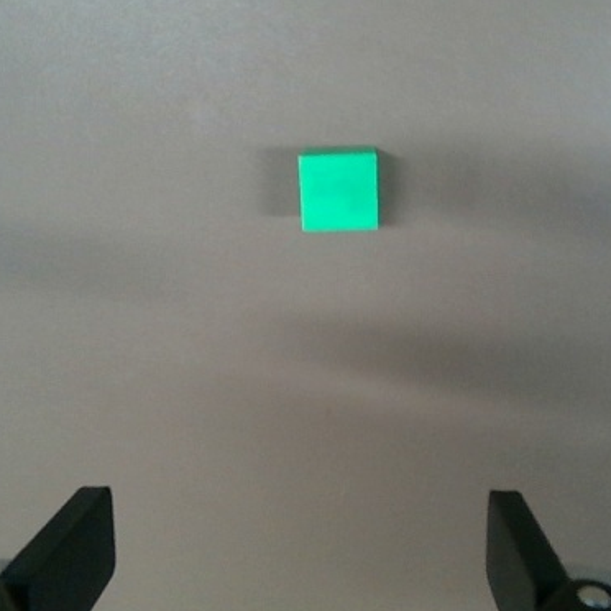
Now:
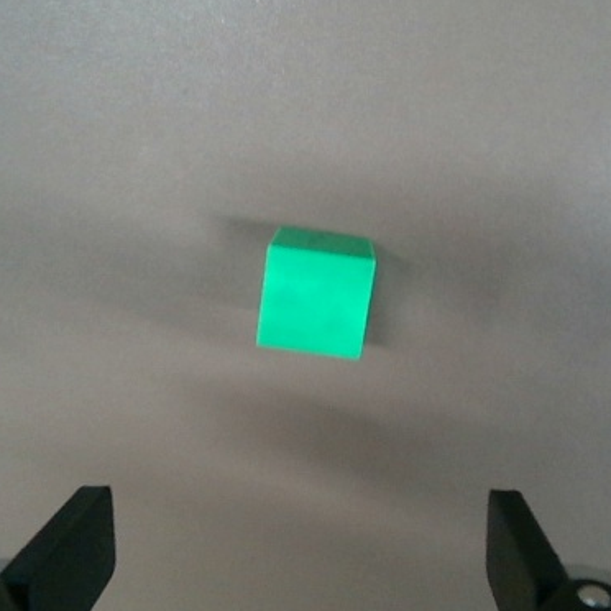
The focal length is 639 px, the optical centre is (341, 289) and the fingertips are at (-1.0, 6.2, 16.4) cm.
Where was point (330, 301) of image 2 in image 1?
[349, 187]
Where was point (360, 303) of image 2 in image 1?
[370, 184]
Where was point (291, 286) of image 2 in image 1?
[319, 182]
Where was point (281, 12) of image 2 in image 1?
out of view
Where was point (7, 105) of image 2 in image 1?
[95, 96]
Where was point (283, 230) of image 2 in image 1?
[307, 149]
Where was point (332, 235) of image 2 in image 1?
[343, 147]
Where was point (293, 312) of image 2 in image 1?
[324, 201]
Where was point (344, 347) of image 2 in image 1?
[365, 220]
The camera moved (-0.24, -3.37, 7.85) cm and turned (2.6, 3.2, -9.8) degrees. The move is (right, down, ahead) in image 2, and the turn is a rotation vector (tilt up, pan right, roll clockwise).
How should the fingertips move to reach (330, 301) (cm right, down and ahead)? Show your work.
In image 1: (349, 187)
Lens distortion: small
Corrected for the turn = (349, 187) rotated by (-2.6, -3.2, 9.8) degrees = (328, 216)
Parallax in y = 216 - 301 = -85 px
Pixels from centre = 216 - 289 = -73 px
Depth = (focal length · move down - pixels from centre · move ahead) / parallax = (639 · (-3.37) - (-73) · 7.85) / (-85) = (-2153.43 - (-573.05)) / (-85) = -1580.38 / (-85) = 18.6 cm
Right of the camera = (x - centre x) · depth / focal length = (330 - 341) · 18.6 / 639 = -0.3 cm
Down from the camera = (y - centre y) · depth / focal length = (301 - 289) · 18.6 / 639 = 0.3 cm
From the fingertips = (right, down, depth) - fingertips = (-0.3, 0.3, 18.6) - (-1.0, 6.2, 16.4) = (0.7, -5.9, 2.2) cm
Between the fingers? no
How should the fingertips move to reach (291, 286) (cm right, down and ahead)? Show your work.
In image 1: (319, 182)
Lens distortion: small
Corrected for the turn = (319, 182) rotated by (-2.6, -3.2, 9.8) degrees = (300, 206)
Parallax in y = 206 - 286 = -80 px
Pixels from centre = 206 - 289 = -83 px
Depth = (focal length · move down - pixels from centre · move ahead) / parallax = (639 · (-3.37) - (-83) · 7.85) / (-80) = (-2153.43 - (-651.55)) / (-80) = -1501.88 / (-80) = 18.8 cm
Right of the camera = (x - centre x) · depth / focal length = (291 - 341) · 18.8 / 639 = -1.5 cm
Down from the camera = (y - centre y) · depth / focal length = (286 - 289) · 18.8 / 639 = -0.1 cm
From the fingertips = (right, down, depth) - fingertips = (-1.5, -0.1, 18.8) - (-1.0, 6.2, 16.4) = (-0.5, -6.3, 2.4) cm
Between the fingers? no
